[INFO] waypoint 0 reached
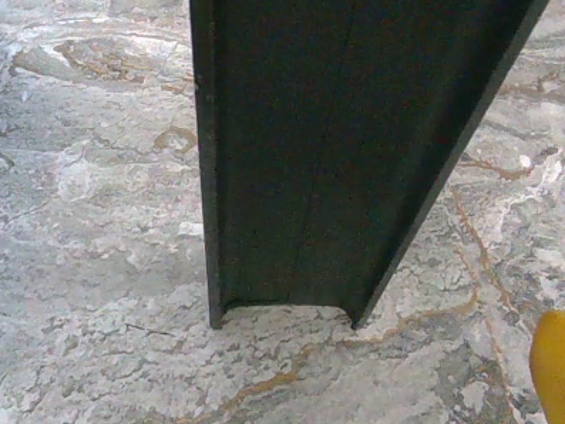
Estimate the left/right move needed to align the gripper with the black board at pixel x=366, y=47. Right: 0.6 inches.
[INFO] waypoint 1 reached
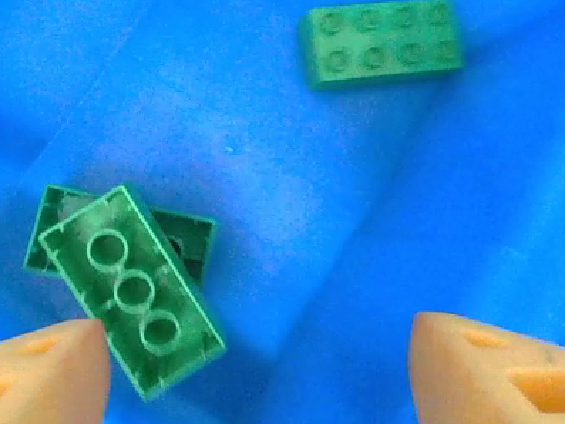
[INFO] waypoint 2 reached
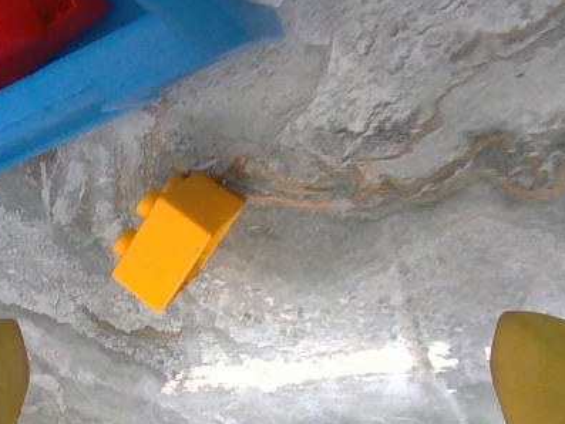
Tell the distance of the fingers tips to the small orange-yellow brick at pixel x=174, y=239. 2.7 inches.
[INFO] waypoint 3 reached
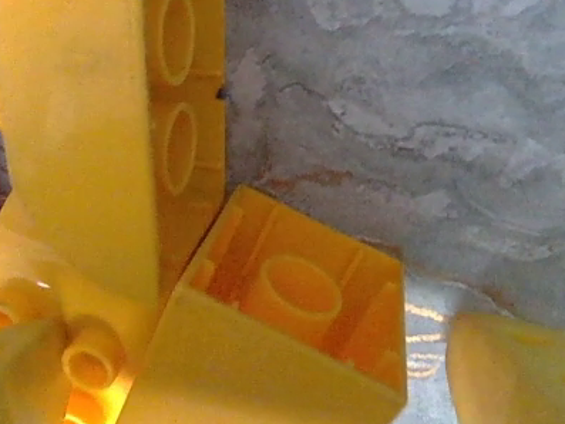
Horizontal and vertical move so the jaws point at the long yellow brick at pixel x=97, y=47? Left: 0.7 inches / up: 2.1 inches.
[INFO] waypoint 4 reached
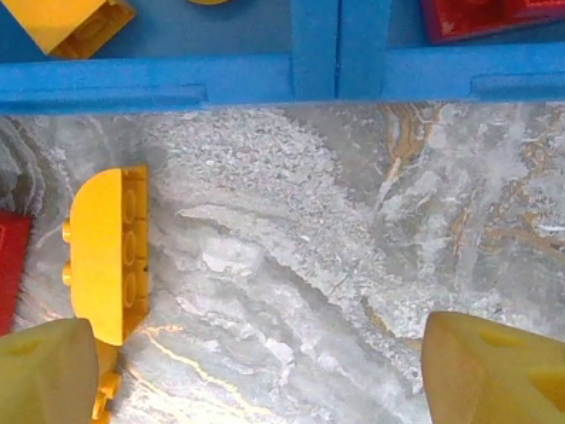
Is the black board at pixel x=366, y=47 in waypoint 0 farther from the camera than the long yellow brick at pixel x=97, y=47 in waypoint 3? Yes.
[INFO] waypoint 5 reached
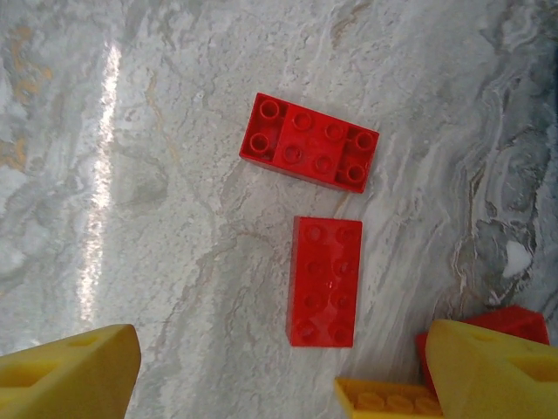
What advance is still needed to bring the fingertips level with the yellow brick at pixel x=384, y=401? 1.8 inches.
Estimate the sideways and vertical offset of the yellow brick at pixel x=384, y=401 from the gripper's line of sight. Right: 2.1 inches / down: 3.6 inches.
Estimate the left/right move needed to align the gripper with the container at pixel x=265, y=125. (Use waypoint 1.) Right: 0.2 inches.
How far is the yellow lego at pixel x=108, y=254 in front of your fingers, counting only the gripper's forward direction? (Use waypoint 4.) 3.6 inches.
